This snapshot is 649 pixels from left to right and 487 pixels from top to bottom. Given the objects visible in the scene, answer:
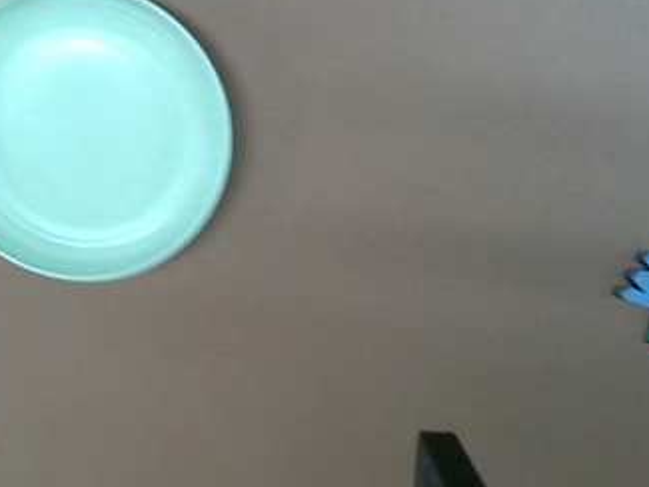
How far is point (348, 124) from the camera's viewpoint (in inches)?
20.88

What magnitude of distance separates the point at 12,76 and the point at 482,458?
0.448m

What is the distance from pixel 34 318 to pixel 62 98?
0.164m

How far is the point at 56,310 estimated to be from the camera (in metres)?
0.551

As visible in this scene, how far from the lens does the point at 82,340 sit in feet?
1.840

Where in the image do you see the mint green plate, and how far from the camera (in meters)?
(78, 130), 0.507 meters

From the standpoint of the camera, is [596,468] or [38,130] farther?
[596,468]

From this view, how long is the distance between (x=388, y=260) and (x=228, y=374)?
0.477ft

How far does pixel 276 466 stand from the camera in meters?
0.611

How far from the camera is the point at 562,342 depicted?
0.601 m

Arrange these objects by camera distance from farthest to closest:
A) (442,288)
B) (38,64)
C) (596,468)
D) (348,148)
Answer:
(596,468) > (442,288) > (348,148) > (38,64)

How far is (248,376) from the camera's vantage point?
1.915 ft

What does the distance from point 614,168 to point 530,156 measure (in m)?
0.061

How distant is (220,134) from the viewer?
1.642ft

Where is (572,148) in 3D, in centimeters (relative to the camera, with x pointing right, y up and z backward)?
(17.0, 6.7, -55.4)

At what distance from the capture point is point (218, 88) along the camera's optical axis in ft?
1.595

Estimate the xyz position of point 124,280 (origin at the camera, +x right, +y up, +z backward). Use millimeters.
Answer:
(-144, -26, -550)

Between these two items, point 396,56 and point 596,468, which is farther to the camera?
point 596,468
